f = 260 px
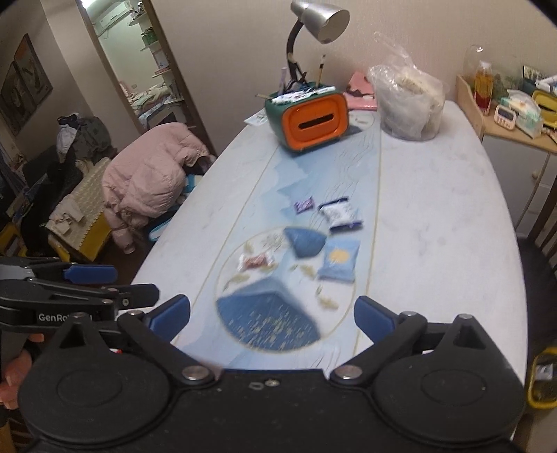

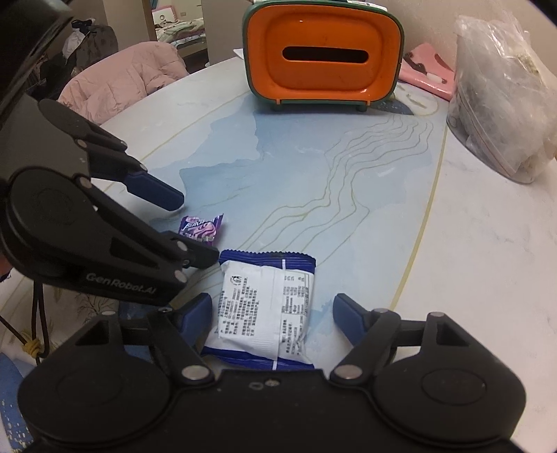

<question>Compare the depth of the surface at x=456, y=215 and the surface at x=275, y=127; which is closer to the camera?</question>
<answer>That would be the surface at x=456, y=215.</answer>
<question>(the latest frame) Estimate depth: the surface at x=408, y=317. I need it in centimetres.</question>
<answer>Close to 15.5 cm.</answer>
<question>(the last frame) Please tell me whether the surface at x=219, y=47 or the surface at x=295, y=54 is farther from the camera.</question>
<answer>Farther: the surface at x=219, y=47</answer>
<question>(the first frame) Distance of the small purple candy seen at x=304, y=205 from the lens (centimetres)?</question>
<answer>Its depth is about 53.9 cm.</answer>
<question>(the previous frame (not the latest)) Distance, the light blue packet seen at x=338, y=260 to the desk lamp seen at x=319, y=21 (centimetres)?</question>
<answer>They're about 65.0 cm apart.</answer>
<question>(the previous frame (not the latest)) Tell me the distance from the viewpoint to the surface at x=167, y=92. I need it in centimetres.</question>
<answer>Its depth is about 300.4 cm.</answer>
